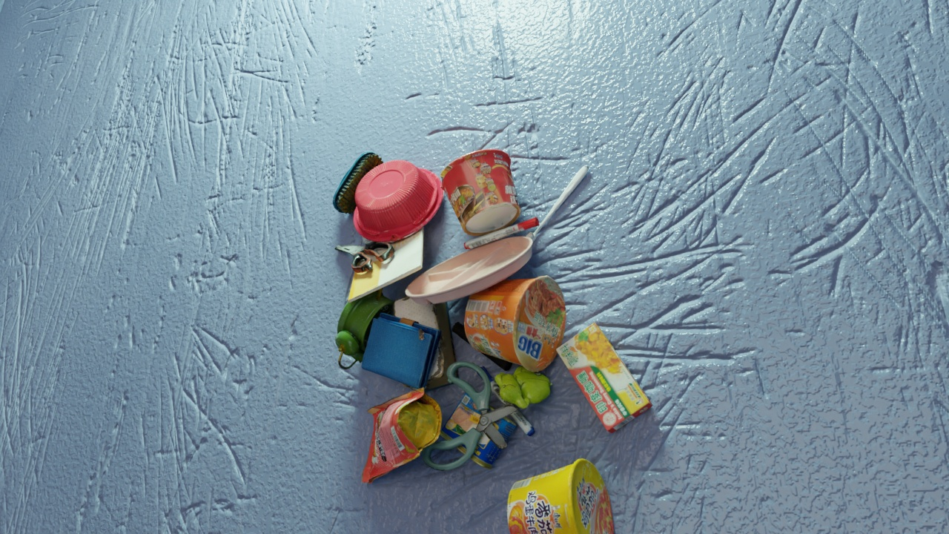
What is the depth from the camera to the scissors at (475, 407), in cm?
107.5
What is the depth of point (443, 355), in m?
1.168
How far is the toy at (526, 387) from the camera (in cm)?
107.0
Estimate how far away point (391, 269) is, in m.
1.244
